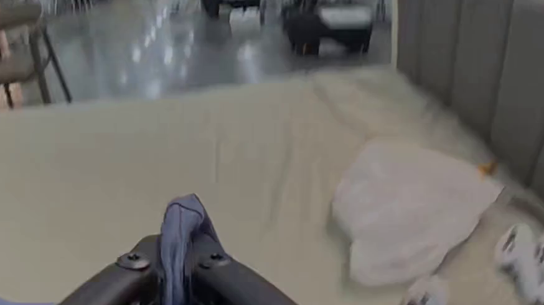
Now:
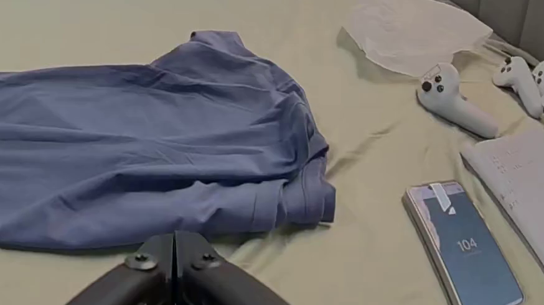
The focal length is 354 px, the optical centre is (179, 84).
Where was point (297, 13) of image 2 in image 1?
[288, 170]
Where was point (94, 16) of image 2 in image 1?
[77, 175]
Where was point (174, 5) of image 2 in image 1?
[159, 159]
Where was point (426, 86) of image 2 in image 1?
out of view
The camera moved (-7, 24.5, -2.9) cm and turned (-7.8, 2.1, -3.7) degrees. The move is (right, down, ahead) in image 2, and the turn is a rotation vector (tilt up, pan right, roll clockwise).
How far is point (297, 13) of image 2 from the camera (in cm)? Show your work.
Match in image 1: (288, 170)
Lens distortion: too large to triangulate
Depth ≈ 72.7 cm
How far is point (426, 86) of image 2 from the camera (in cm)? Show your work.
Match in image 1: out of view, so can't triangulate
Depth ≈ 40.9 cm
